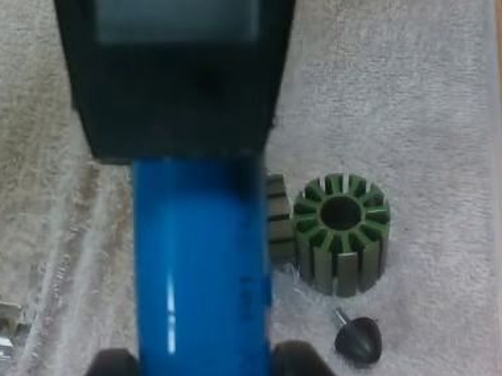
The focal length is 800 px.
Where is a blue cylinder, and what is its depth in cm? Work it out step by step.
Position in the image: (200, 305)
Edge pixels: (137, 312), (267, 310)
Span in pixels = √((267 − 137)² + (312 − 310)²) = 130 px
Actual span ≈ 1.8 cm
Depth = focal length × actual span / span in pixels = 800 × 1.8 / 130 = 11.1 cm
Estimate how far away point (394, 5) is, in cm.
44.7
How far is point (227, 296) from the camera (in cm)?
10.9
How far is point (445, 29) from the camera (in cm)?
43.2
